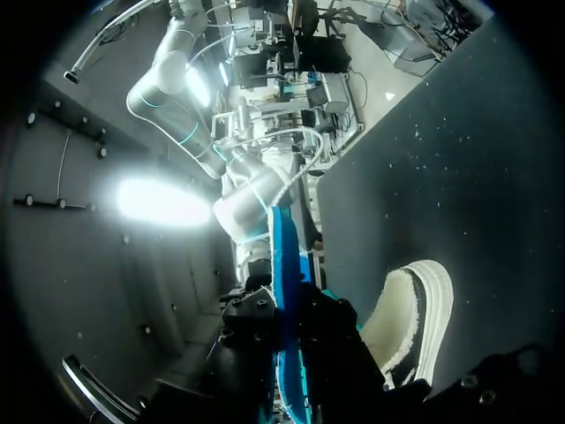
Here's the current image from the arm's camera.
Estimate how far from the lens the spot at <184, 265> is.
135.9in.
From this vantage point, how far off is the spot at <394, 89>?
36.2in.
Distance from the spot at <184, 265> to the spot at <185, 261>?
4.3in.
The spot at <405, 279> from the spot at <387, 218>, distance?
4.8in.
